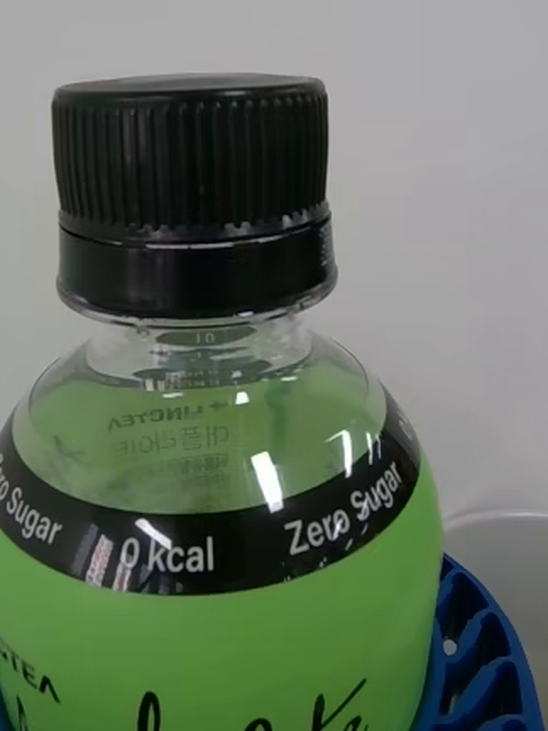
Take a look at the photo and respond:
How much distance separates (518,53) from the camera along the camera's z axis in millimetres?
299

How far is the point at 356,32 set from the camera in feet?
0.847

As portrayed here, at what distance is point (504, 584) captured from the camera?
41.2 centimetres

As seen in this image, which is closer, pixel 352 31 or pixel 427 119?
pixel 352 31

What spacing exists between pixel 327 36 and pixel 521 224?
14.4 centimetres

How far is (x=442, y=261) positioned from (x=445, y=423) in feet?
0.296

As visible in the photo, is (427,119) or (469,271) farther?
(469,271)

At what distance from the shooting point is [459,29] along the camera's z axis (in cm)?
27.7

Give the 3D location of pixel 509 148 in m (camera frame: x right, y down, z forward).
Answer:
(0.111, -0.103, 0.315)

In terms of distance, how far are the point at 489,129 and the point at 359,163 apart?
7.0cm

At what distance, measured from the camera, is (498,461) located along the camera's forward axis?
400mm

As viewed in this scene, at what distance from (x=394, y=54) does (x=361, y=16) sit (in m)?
0.022

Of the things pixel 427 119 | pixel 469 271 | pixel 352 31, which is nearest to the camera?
pixel 352 31

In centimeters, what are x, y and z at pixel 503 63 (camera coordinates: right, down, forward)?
(10.2, -13.5, 29.6)

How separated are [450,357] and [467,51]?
0.468 feet

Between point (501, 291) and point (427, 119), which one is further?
point (501, 291)

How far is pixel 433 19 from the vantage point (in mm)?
270

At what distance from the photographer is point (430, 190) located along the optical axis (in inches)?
11.72

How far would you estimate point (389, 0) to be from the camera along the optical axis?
0.258 metres

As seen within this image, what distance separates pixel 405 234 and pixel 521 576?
230mm

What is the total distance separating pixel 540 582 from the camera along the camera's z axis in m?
0.412

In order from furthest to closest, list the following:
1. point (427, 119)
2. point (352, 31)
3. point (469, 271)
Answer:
point (469, 271)
point (427, 119)
point (352, 31)

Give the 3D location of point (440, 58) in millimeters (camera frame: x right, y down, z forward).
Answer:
(70, -129, 277)
